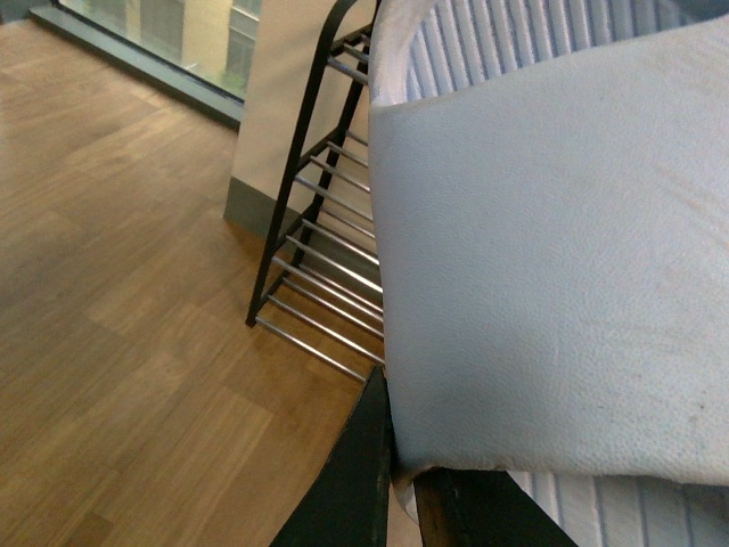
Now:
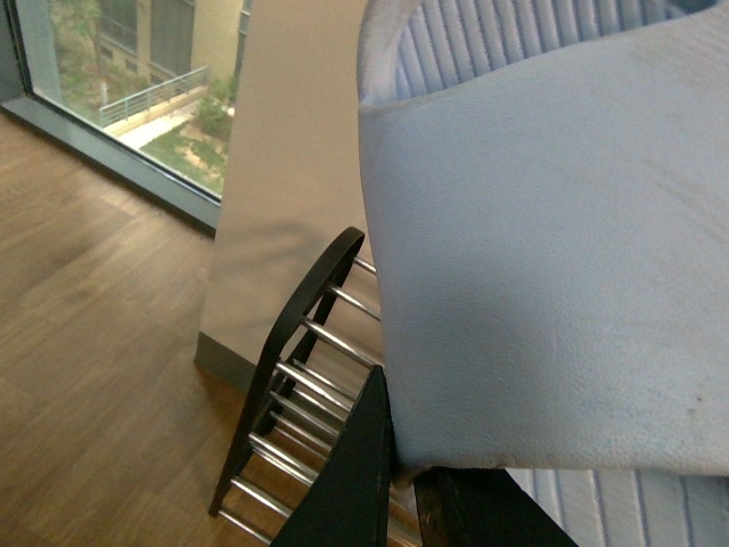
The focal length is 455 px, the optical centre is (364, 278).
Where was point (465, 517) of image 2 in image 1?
on the gripper
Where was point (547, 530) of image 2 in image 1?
on the gripper
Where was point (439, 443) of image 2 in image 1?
on the gripper
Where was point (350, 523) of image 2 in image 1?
on the gripper
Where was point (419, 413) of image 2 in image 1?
on the gripper
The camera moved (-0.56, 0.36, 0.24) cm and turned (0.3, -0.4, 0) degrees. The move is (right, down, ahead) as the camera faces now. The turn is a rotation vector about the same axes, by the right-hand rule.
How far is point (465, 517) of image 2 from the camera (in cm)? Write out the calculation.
Match in image 1: it moves with the camera, so can't triangulate
Depth by eye ≈ 6.0 cm
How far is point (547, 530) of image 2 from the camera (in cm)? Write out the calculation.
Match in image 1: it moves with the camera, so can't triangulate
Depth by eye ≈ 5.8 cm
